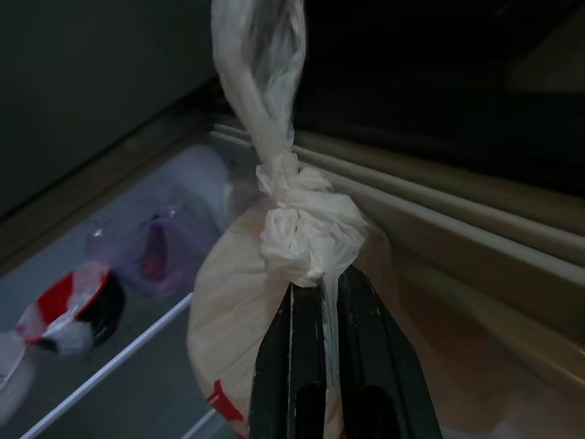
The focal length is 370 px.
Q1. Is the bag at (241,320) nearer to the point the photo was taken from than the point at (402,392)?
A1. no

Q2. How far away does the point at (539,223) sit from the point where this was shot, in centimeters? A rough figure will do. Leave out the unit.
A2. 9

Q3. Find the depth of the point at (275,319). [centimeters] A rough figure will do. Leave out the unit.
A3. 8

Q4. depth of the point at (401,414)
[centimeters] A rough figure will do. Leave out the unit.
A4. 6

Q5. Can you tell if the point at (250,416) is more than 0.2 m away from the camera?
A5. no

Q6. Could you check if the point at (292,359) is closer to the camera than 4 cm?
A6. no

